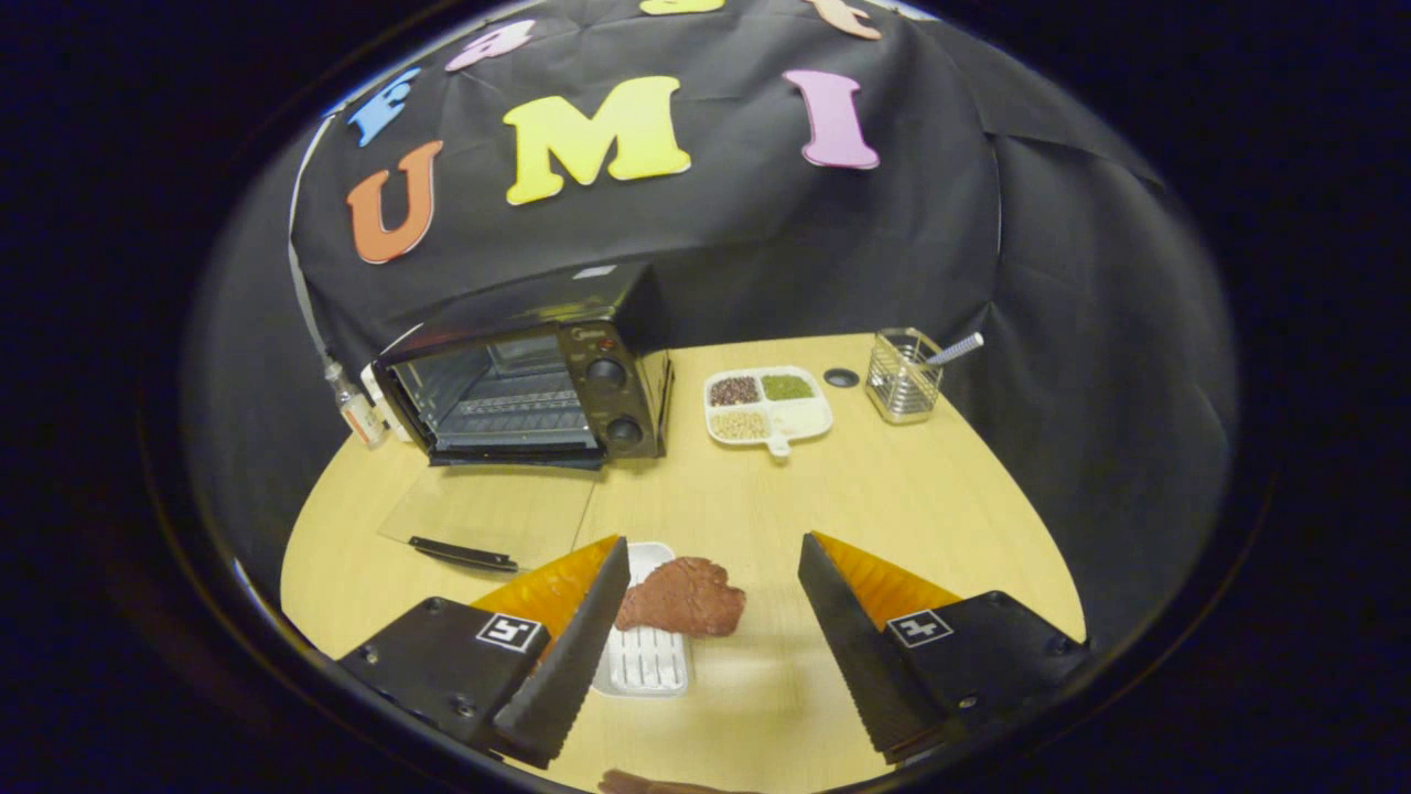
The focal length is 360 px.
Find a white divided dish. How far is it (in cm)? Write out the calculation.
Location: (810, 417)
Opposite edges: (705, 417), (831, 408)
Size in the image = √((831 − 705)² + (417 − 408)²) = 126 px
Physical size ≈ 16.1 cm
Distance = focal length × physical size / size in the image = 360 × 16.1 / 126 = 46.0 cm
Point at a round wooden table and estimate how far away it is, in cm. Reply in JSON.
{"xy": [904, 496], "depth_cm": 32.2}
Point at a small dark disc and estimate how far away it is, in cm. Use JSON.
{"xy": [841, 377], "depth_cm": 50.7}
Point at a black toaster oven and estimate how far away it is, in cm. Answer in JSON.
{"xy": [529, 381], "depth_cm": 49.7}
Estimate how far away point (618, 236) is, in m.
0.582
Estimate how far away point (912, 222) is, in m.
0.582
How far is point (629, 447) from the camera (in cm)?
35.3
